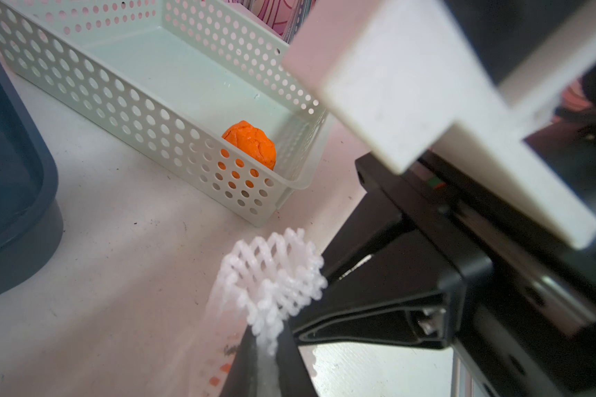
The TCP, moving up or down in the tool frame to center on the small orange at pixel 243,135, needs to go 4 cm up.
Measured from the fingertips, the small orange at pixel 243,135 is 18 cm away.
